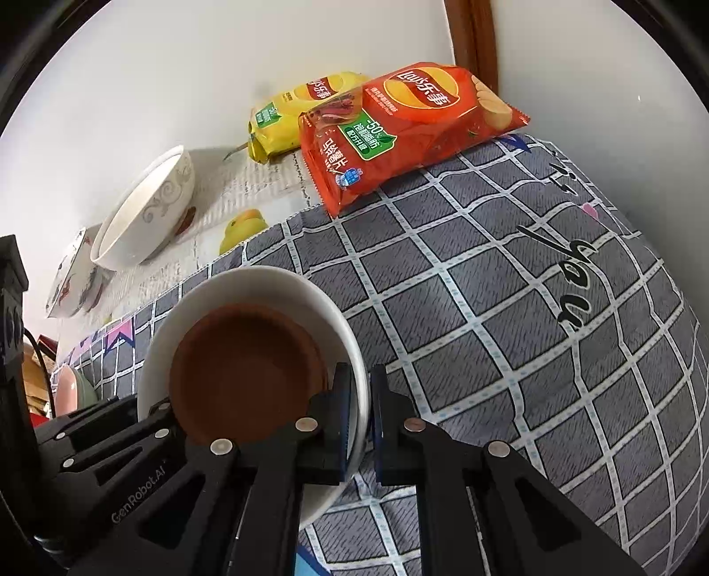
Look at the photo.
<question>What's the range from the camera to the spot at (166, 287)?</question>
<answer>0.23 m</answer>
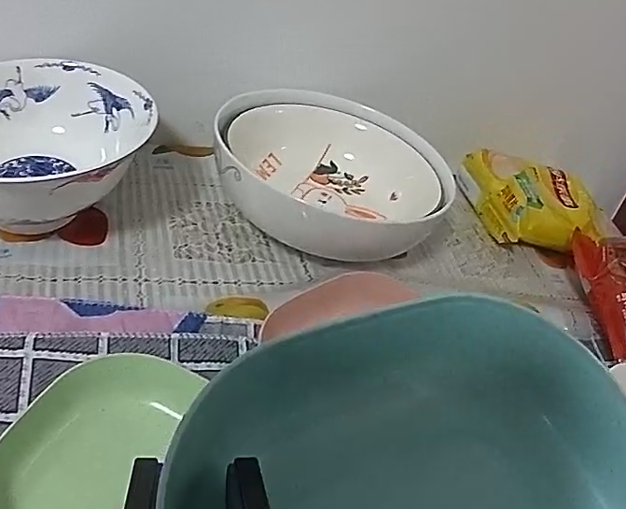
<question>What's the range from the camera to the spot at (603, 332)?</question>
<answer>0.49 m</answer>
